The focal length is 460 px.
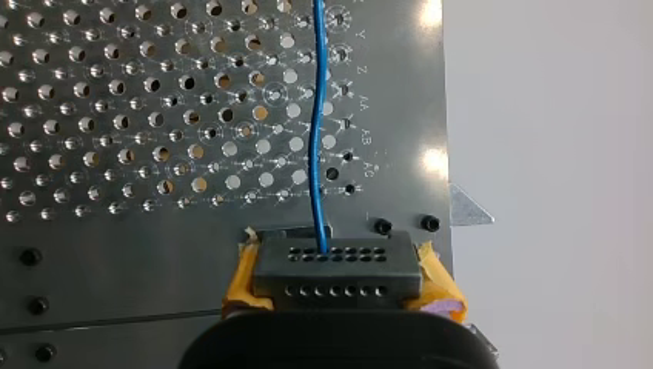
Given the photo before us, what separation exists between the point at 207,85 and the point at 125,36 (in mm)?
53

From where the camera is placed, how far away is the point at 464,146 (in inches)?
11.86

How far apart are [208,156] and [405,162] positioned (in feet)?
0.391

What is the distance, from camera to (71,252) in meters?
0.278

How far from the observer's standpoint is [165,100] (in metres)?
0.271

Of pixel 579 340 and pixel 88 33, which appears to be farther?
pixel 579 340

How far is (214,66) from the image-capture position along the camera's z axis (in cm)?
27.1

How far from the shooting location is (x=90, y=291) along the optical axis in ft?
0.924

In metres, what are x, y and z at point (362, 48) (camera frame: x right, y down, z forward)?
(0.020, -0.088, 0.275)

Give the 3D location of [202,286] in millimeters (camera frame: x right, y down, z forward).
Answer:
(-77, 55, 285)

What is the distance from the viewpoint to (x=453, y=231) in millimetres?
310

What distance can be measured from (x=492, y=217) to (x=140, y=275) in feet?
0.746

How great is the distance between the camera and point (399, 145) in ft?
0.927

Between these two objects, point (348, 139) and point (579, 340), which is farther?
point (579, 340)

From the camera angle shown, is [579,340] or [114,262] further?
[579,340]

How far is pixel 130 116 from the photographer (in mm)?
271

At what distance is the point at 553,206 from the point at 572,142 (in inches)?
1.75

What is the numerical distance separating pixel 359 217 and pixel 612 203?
17.9cm

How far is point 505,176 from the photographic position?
30.8 centimetres

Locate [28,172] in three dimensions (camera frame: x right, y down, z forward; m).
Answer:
(-0.175, -0.014, 0.272)

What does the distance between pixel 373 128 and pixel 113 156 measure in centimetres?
15.5
